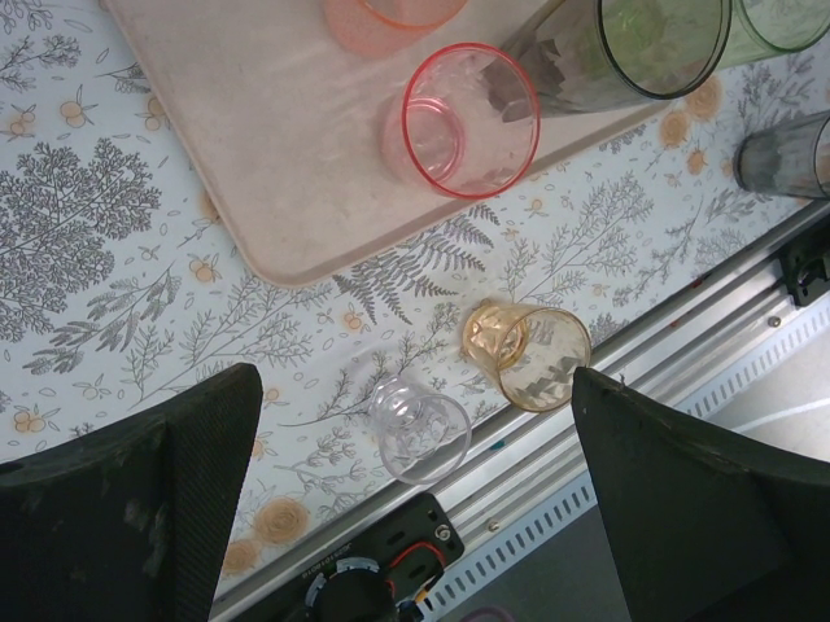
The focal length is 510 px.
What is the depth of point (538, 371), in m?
0.389
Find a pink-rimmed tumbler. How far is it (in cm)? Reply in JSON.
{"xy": [459, 136], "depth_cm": 36.9}
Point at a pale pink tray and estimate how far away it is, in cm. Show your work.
Pixel: (272, 109)
Edges: (326, 25), (326, 275)
Size in pixels = 275 - 25 = 250 px
True size: about 16.5 cm
Depth = focal length * true size / size in pixels = 510 * 16.5 / 250 = 33.7 cm
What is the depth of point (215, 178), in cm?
32.8
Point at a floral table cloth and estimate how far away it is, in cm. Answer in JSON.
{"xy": [131, 298], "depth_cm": 32.9}
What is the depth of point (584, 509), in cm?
48.0
